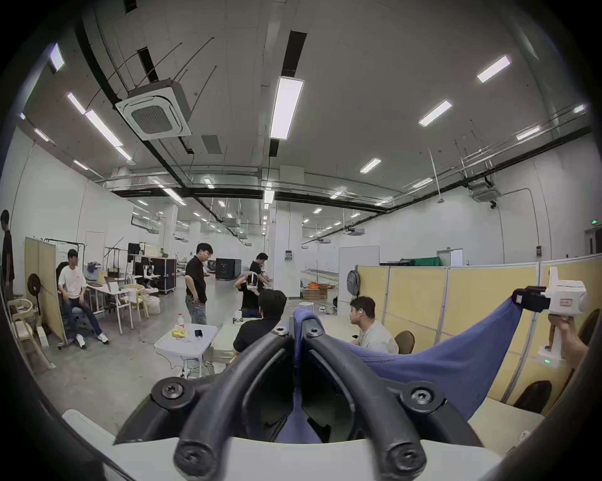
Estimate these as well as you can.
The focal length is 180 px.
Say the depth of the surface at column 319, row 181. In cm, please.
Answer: 740.5 centimetres
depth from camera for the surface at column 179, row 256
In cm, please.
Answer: 632.6 centimetres
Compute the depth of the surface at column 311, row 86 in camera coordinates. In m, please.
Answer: 3.083 metres
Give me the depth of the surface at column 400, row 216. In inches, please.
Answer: 299.2 inches
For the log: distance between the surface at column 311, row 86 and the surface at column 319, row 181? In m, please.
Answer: 4.464 metres
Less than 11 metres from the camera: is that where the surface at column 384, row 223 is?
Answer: yes
